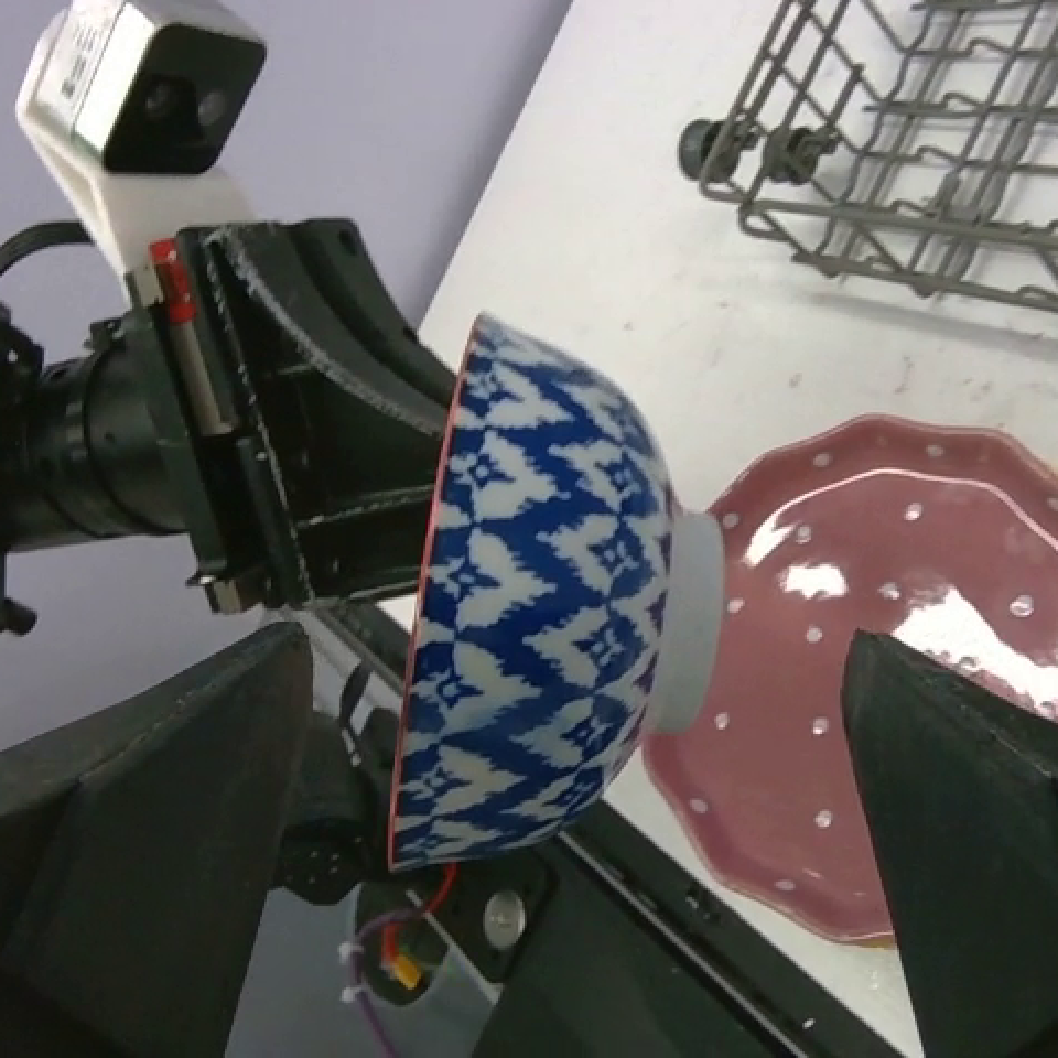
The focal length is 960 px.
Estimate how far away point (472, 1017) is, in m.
0.52
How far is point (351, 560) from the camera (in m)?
0.26
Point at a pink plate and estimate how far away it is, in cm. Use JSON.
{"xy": [909, 534], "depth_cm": 37.6}
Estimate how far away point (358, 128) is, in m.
0.70
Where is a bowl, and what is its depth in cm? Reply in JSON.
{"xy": [571, 583], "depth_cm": 15.9}
